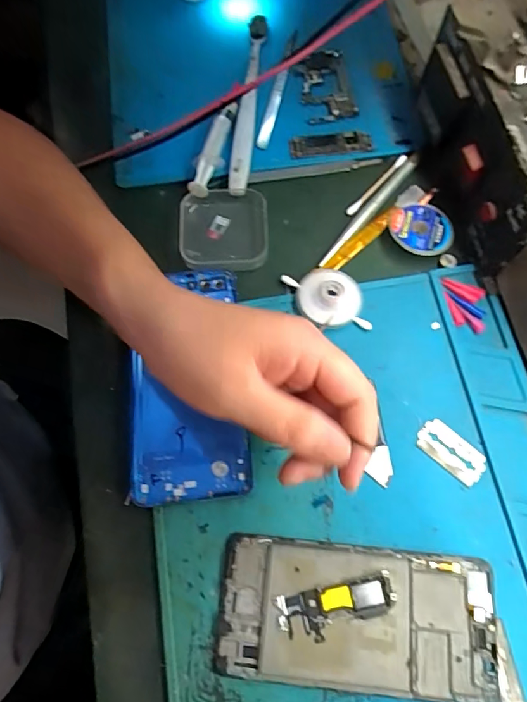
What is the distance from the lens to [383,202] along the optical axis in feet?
1.128

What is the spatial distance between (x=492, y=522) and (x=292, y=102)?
0.338m

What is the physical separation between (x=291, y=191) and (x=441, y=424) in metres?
0.202

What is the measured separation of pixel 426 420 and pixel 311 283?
0.118m

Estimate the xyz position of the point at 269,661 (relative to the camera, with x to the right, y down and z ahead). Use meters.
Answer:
(0.003, 0.168, 0.246)

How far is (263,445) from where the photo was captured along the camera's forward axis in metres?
0.287

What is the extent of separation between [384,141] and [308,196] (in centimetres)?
7.9

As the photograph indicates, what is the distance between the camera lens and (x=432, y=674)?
0.243 m

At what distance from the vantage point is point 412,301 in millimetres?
316

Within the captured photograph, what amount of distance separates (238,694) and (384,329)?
23.1 cm

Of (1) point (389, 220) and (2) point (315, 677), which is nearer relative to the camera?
(2) point (315, 677)

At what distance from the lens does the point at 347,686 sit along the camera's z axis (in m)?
0.241

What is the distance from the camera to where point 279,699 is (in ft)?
0.795

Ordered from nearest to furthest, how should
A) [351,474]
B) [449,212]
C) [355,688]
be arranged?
1. [351,474]
2. [355,688]
3. [449,212]

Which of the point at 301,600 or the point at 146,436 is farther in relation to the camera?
the point at 146,436

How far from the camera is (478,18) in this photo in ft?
0.954

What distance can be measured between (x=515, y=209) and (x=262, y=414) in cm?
19.6

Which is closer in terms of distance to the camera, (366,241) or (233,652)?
(233,652)

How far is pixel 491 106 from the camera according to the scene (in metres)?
0.270

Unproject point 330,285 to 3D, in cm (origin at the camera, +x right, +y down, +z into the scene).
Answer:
(4.6, -4.5, 31.1)

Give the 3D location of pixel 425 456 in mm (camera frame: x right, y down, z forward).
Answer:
(101, 66, 283)

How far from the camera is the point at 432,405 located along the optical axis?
0.960ft

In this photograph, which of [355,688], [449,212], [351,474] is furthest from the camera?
[449,212]
